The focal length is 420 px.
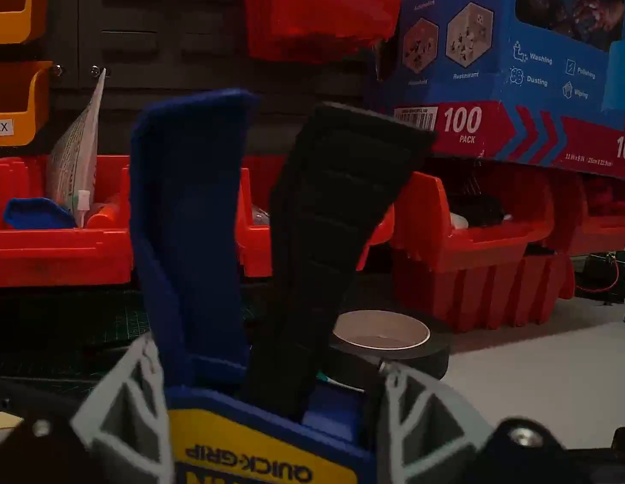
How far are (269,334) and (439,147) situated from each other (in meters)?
0.24

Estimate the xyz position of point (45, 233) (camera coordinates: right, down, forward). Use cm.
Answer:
(-14.3, -0.5, 20.9)

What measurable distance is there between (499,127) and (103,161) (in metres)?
0.31

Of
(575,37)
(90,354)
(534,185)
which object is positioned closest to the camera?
(575,37)

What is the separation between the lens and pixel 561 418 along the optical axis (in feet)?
0.84

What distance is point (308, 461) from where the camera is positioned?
9.4 cm

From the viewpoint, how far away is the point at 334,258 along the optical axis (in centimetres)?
9.3

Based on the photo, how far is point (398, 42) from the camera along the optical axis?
1.134ft

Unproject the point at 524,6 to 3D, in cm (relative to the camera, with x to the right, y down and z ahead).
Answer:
(13.5, -14.7, 24.6)

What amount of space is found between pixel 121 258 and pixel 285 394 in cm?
16.9

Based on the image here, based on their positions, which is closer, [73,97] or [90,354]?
[90,354]

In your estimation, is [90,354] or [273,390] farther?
[90,354]

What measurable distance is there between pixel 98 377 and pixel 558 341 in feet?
1.27

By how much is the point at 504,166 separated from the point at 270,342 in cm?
30.8

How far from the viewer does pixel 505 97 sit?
0.26m

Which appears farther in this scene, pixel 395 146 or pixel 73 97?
pixel 73 97

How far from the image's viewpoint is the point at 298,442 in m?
0.09

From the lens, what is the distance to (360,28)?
0.29 meters

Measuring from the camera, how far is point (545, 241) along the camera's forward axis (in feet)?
1.24

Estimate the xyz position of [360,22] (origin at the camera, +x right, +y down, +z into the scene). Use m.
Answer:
(0.035, -0.153, 0.283)

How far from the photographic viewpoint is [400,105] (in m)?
0.35

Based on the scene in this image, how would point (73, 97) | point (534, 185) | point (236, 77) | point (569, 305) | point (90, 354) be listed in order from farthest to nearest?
point (569, 305) → point (236, 77) → point (73, 97) → point (534, 185) → point (90, 354)

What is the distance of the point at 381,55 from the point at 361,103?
0.267 feet
